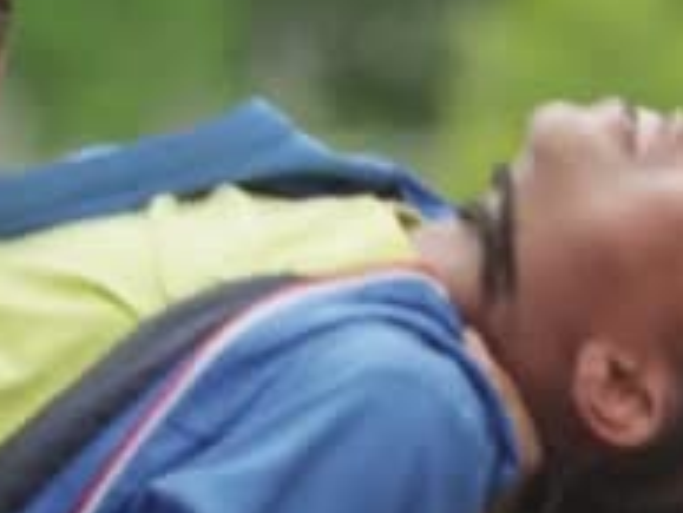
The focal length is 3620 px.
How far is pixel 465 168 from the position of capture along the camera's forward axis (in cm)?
4087

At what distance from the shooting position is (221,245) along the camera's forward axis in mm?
2763

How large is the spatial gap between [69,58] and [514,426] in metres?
37.7

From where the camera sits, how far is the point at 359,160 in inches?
117

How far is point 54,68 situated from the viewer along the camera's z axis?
1578 inches

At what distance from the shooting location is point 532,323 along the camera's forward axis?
2784 millimetres

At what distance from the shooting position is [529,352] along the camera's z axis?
2782mm

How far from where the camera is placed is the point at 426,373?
2586mm

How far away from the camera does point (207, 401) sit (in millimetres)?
2620

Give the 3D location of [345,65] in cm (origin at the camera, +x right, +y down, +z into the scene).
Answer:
(6, -311, 5897)

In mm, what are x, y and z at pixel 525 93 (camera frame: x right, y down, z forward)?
(2059, -1822, 40600)

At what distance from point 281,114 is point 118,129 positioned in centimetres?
3748

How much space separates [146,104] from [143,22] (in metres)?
1.30

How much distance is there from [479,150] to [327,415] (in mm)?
37634

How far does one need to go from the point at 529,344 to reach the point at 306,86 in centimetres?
5685

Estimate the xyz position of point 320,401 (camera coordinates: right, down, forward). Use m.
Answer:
(-0.01, 0.10, 2.55)

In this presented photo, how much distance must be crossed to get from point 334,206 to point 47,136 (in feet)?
122

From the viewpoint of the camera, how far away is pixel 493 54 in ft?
135
